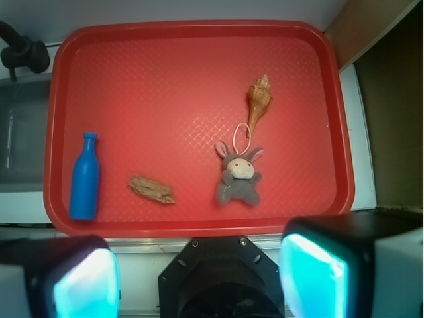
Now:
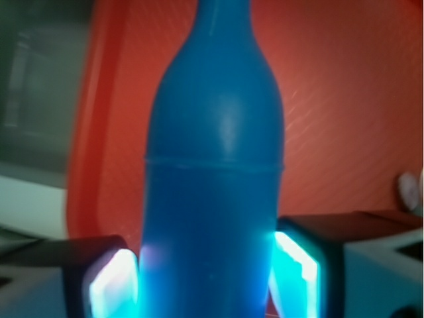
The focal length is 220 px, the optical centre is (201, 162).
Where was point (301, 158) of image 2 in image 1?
[173, 138]
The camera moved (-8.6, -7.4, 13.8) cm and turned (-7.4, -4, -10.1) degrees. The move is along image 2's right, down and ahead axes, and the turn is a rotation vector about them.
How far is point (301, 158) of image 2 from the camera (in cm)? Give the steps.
Match in image 1: (173, 138)
Lens distortion: small
Without the rotation = (173, 138) rotated by (7.4, 4, 10.1) degrees = (195, 106)
Shift in x = 195 - 301 = -106 px
Pixels from centre = 195 - 201 = -6 px
Depth = (focal length · move right - pixels from centre · move ahead) / shift = (220 · (-8.6) - (-6) · 13.8) / (-106) = (-1892 - (-82.8)) / (-106) = -1809.2 / (-106) = 17.1 cm
